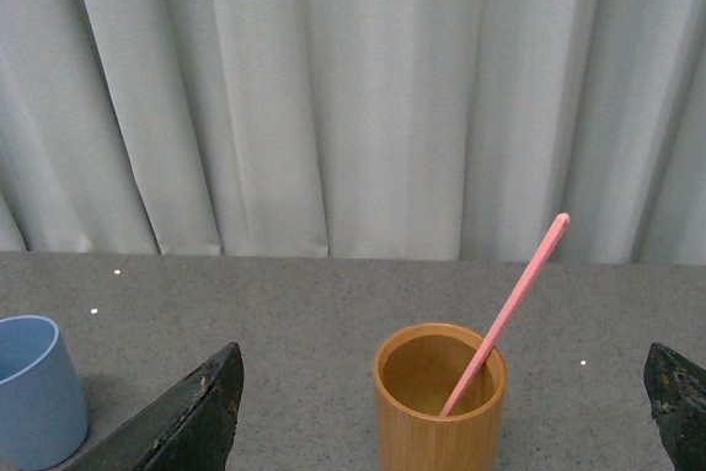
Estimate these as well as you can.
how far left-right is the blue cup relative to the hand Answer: Left: 26.8 centimetres
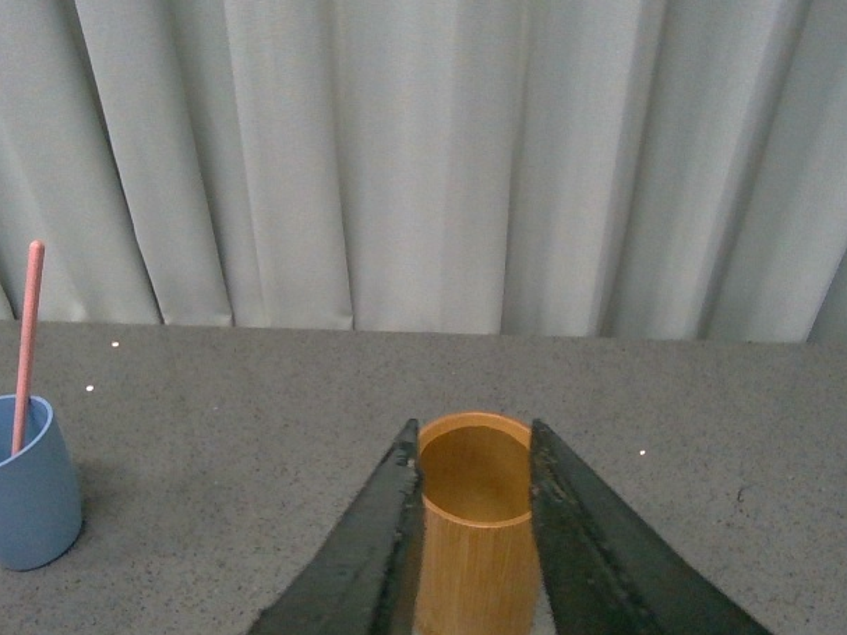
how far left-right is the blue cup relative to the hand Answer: Left: 25.9 centimetres
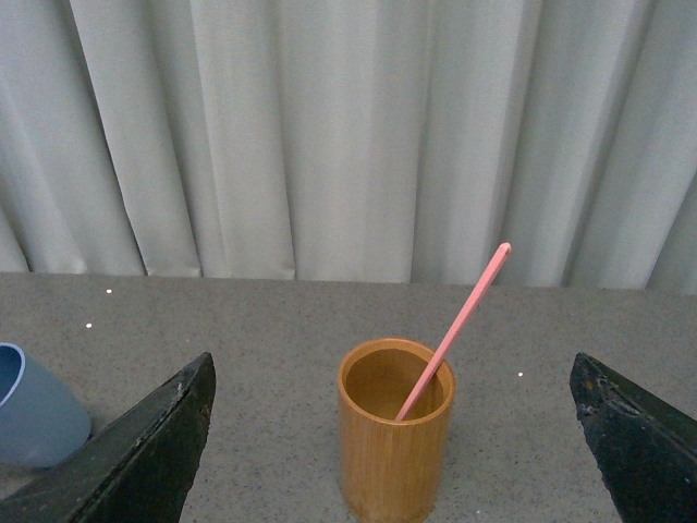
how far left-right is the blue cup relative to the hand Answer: Left: 26.6 centimetres
